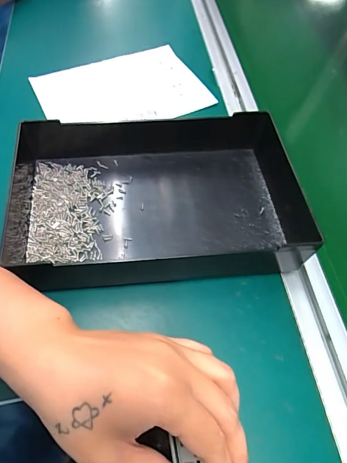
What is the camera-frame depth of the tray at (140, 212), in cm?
32.3
